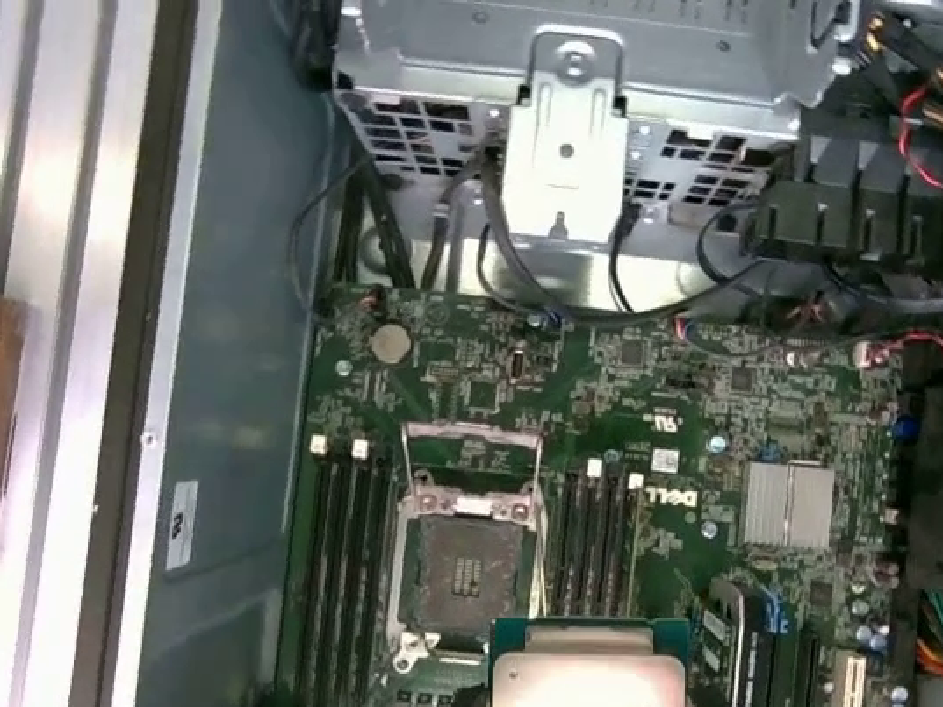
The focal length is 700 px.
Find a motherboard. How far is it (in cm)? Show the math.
Location: (503, 464)
Edge pixels: (294, 527), (896, 575)
Size in pixels = sqrt((896 - 294)^2 + (575 - 527)^2) = 604 px
Real size: about 30.6 cm
Distance = focal length * real size / size in pixels = 700 * 30.6 / 604 = 35.5 cm
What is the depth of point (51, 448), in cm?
37.0
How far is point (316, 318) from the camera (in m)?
0.337
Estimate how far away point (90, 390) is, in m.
0.372
